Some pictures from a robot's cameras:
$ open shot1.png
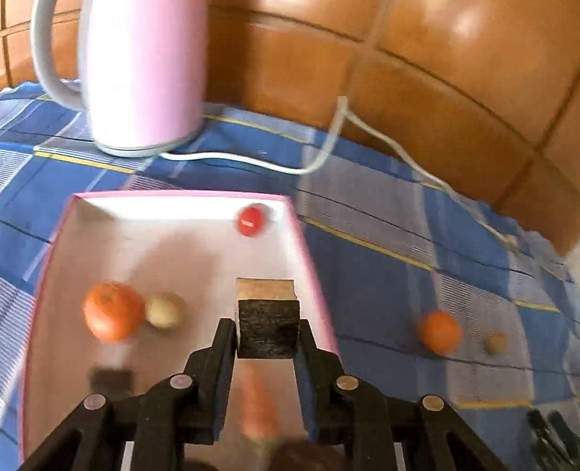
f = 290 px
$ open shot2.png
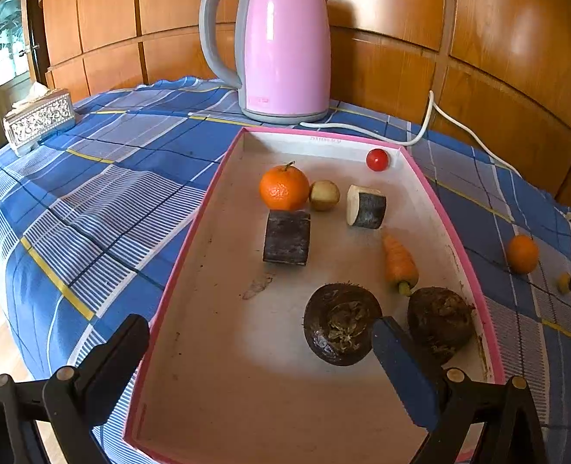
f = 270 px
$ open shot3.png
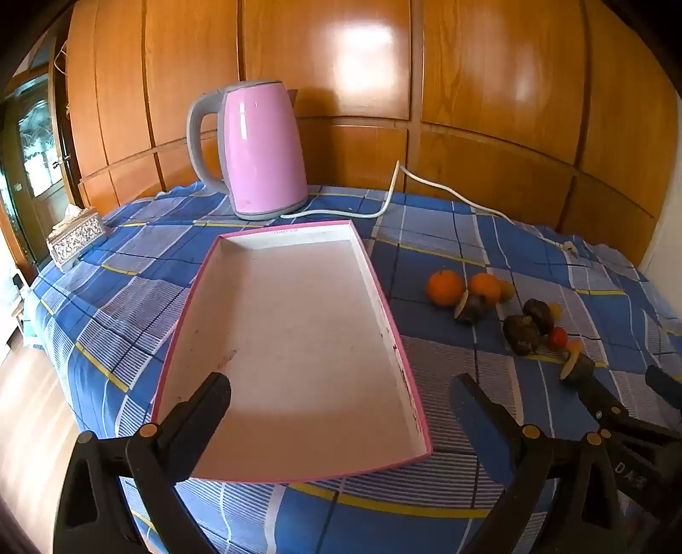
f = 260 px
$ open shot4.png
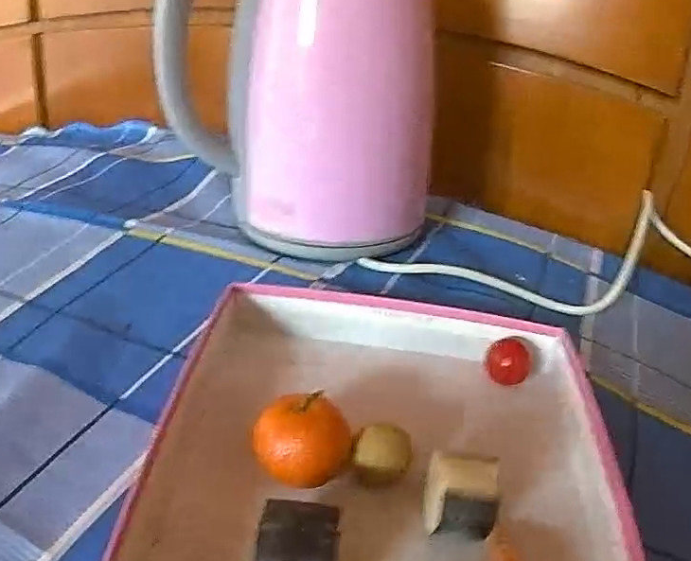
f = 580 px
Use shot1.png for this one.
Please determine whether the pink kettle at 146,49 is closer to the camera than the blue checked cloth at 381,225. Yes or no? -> Yes.
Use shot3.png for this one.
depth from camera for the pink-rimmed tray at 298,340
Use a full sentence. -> The picture puts the pink-rimmed tray at 298,340 at a depth of 22.9 centimeters.
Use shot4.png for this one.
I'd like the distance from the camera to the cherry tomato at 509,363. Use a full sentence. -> The distance from the camera to the cherry tomato at 509,363 comes out to 29.7 centimeters.
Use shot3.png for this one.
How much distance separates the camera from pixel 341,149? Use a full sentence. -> In camera coordinates, pixel 341,149 has a depth of 49.9 centimeters.
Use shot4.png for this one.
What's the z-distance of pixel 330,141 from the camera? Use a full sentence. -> The distance between the lens and pixel 330,141 is 37.4 centimeters.
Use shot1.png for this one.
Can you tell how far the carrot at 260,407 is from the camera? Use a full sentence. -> The carrot at 260,407 lies at roughly 14.0 centimeters from the camera.
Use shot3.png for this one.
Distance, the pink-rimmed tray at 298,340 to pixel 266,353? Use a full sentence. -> From the pink-rimmed tray at 298,340 to pixel 266,353 it is 3.1 centimeters.
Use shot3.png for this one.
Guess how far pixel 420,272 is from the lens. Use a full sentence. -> The z-distance from the camera to pixel 420,272 is 31.3 centimeters.
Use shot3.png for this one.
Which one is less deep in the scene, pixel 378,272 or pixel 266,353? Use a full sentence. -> Of pixel 378,272 and pixel 266,353, the lower depth value goes to pixel 266,353.
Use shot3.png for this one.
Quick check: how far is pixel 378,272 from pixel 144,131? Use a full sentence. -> As the crow flies, pixel 378,272 to pixel 144,131 is 87.0 centimeters.
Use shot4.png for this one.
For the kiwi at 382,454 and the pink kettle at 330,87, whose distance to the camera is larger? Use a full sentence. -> Depth comparison of the kiwi at 382,454 and the pink kettle at 330,87: the farther is the pink kettle.
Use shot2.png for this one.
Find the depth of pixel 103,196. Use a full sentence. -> The camera depth at pixel 103,196 is 22.9 centimeters.
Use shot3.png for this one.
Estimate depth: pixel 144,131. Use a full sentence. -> Looking through the camera, pixel 144,131 is about 53.8 centimeters away.
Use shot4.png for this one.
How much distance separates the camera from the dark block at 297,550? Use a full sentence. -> The picture puts the dark block at 297,550 at a depth of 16.6 centimeters.
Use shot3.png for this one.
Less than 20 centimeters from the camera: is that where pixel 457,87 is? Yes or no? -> No.
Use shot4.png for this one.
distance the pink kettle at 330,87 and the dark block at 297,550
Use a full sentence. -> A straight line from the pink kettle at 330,87 to the dark block at 297,550 would be 28.3 centimeters long.
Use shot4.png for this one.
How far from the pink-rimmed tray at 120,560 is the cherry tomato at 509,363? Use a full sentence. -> The estimated distance from the pink-rimmed tray at 120,560 to the cherry tomato at 509,363 is 21.5 centimeters.
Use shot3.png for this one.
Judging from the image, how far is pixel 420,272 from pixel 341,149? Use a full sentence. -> The distance of pixel 420,272 from pixel 341,149 is about 35.4 centimeters.
